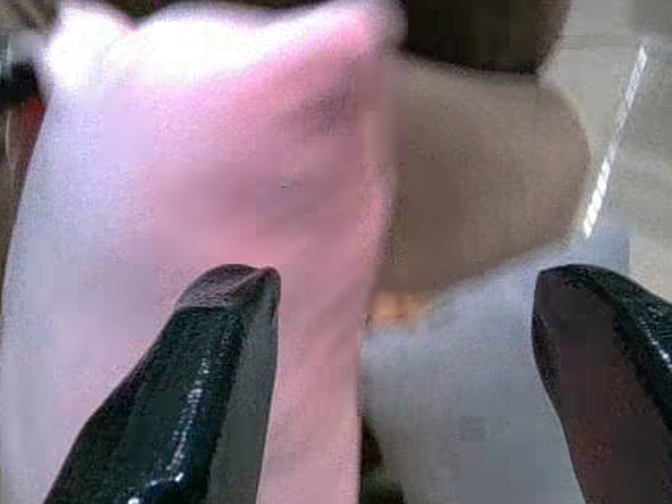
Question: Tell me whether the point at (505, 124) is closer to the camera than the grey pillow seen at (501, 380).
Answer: No.

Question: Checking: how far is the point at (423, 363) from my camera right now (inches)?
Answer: 18.7 inches.

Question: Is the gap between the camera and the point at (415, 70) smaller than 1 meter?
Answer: Yes.

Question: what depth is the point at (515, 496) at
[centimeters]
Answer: 54.3 centimeters.

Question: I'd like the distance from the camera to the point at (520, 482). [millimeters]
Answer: 537 millimeters.

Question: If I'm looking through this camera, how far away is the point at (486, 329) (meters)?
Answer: 0.490 meters.

